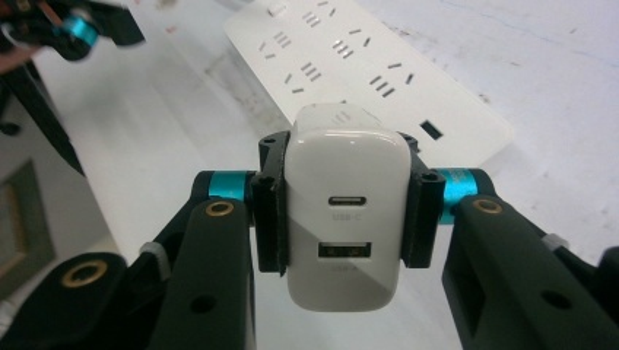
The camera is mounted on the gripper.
Okay, the charger near <345, 219> versus the point at <346, 21>: which one's closer to the camera? Answer in a sentence.
The charger near <345, 219> is closer to the camera.

Of the two, the point at <235, 213> and the point at <146, 234>, which is closest to the camera? Answer in a sentence.
That would be the point at <235, 213>.

Can you tell how far the point at <425, 191> is from the camera? I need it in centimetres. Tell me briefly.
Roughly 8.4 centimetres from the viewpoint.

What depth would a depth sensor at the camera report for the point at <517, 44>? I need it in centimetres. Tell me briefly.
20.2 centimetres from the camera.

Out of the point at <224, 19> and the point at <479, 334>, which is closer in? Answer in a sentence.
The point at <479, 334> sits closer.

